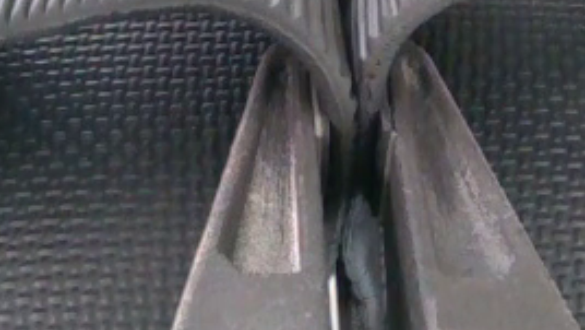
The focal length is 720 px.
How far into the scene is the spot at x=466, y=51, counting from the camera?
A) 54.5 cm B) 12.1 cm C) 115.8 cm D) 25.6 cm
B
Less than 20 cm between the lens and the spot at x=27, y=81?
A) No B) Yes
B
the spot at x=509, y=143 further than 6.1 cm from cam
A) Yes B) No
A
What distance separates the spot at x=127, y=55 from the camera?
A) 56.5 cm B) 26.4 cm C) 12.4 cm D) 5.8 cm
C
